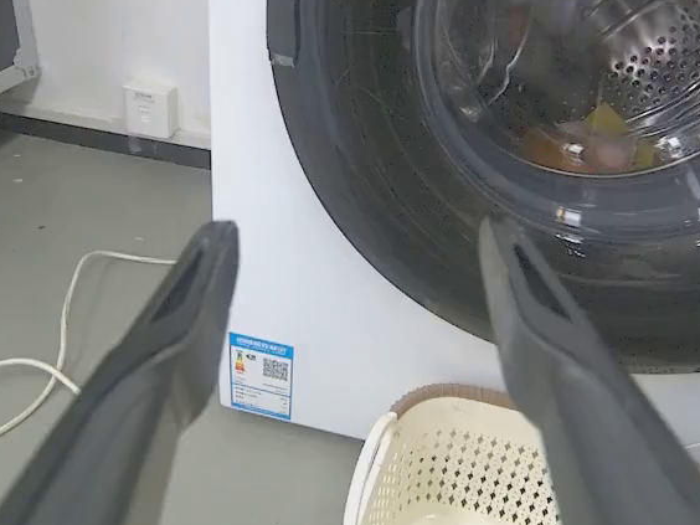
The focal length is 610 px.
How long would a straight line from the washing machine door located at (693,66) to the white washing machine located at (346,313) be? 349 millimetres
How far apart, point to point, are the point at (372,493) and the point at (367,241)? 205 millimetres
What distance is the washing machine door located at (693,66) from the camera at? 410 millimetres
